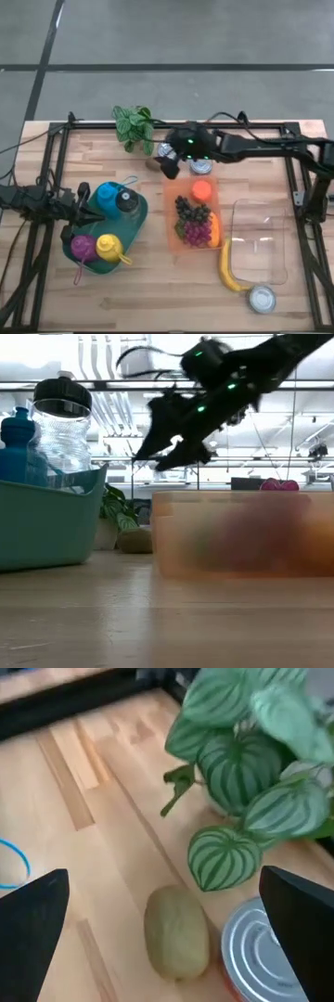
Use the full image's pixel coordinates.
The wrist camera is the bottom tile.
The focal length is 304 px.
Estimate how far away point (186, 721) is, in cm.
24.2
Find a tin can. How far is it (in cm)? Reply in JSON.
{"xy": [266, 956], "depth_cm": 21.2}
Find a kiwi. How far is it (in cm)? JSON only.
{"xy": [176, 930], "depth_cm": 21.3}
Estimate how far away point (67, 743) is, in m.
0.41
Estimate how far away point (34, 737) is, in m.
0.43
